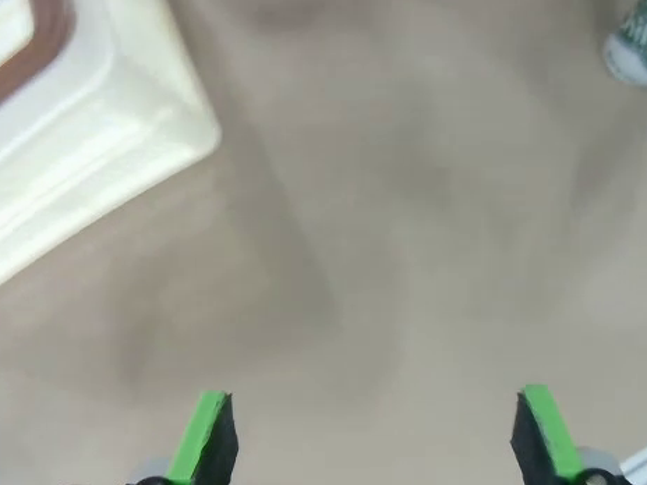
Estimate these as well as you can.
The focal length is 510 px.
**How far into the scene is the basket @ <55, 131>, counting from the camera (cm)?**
About 21.4 centimetres.

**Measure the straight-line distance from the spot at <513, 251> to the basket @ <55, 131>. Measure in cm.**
About 29.3 centimetres.

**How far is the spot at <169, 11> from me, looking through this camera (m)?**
About 0.370 metres.

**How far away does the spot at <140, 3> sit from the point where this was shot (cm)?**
About 31.9 centimetres.

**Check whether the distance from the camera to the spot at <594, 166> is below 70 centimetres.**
Yes.

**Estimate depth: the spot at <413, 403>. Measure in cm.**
About 34.3 centimetres.

